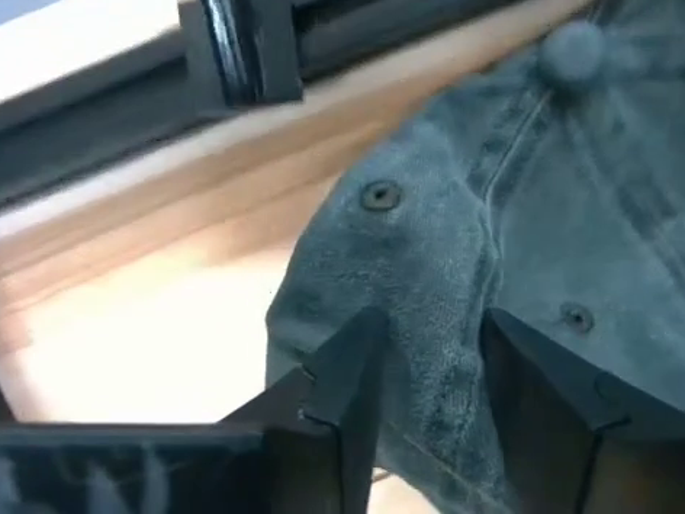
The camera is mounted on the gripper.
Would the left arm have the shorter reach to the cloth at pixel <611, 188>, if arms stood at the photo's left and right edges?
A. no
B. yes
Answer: A
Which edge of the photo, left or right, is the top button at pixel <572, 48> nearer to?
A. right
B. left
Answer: A
